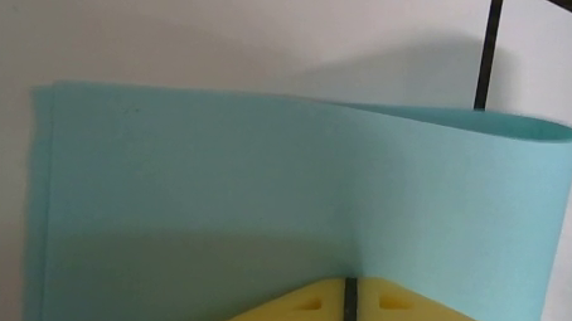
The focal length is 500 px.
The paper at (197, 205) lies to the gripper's left.
